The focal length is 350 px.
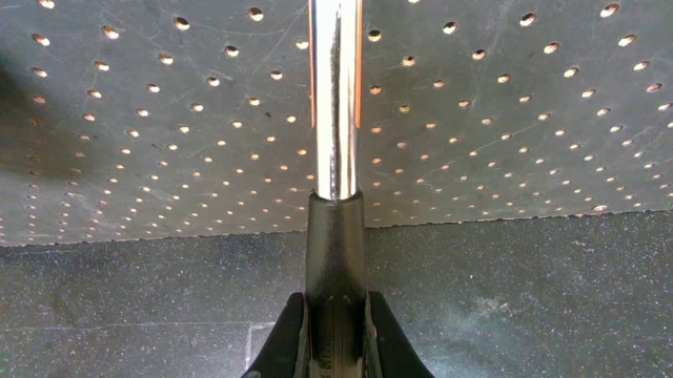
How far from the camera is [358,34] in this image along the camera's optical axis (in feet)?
0.238

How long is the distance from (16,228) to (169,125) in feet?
0.686

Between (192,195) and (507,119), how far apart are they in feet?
0.609

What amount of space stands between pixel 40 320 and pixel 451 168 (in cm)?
33.5

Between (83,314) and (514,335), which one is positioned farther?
(83,314)

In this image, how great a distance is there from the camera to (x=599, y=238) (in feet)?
0.805

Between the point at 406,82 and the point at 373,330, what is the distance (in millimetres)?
100

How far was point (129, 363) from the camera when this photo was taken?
25.7 cm

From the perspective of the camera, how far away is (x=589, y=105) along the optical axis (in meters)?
0.151

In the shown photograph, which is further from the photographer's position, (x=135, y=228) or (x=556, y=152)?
(x=135, y=228)

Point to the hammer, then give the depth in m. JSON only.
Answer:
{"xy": [334, 105], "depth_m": 0.075}

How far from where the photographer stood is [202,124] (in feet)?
0.526

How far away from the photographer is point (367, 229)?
0.879ft

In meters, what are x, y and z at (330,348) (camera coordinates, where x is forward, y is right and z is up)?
(0.088, -0.001, -0.040)

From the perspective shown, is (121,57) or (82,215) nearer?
(121,57)

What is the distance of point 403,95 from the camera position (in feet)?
0.474

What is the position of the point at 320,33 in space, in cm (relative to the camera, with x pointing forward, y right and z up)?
(7.1, -0.3, 3.3)

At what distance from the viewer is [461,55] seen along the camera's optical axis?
127 mm
